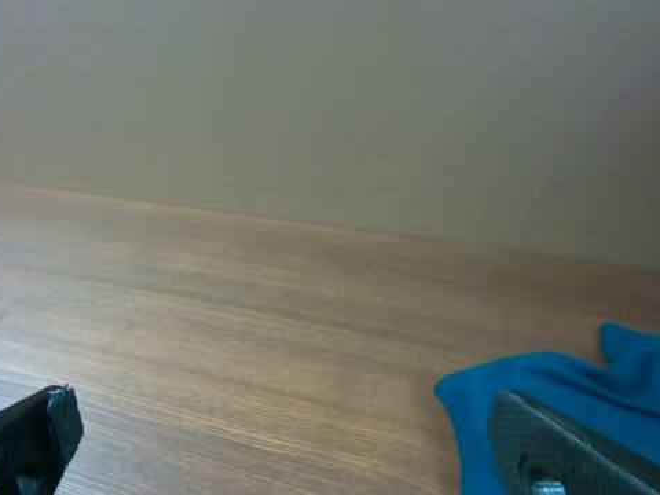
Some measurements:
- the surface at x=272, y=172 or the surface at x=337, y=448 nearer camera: the surface at x=337, y=448
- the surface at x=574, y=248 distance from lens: 592 mm
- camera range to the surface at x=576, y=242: 587 mm
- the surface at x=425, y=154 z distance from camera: 567 mm
